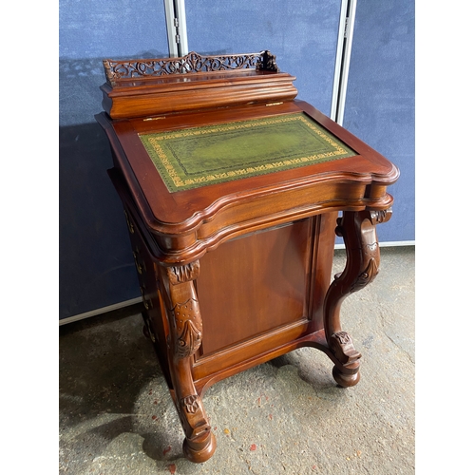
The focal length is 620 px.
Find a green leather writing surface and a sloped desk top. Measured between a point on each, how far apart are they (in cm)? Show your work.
Green leather writing surface: pixel (240, 149), depth ≈ 134.8 cm
Sloped desk top: pixel (251, 188), depth ≈ 122.7 cm
Offset across the image ≈ 9.6 cm
Depth offset = 134.8 - 122.7 = 12.1 cm
Total distance = √(offset across the image² + depth offset²) = √(9.6² + 12.1²) = 15.4 cm
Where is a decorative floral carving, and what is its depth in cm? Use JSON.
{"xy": [186, 65], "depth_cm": 161.9}
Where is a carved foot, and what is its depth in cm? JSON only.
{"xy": [183, 360], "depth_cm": 144.6}
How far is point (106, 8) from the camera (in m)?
1.515
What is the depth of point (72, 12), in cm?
149.7
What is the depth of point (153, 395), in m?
1.732
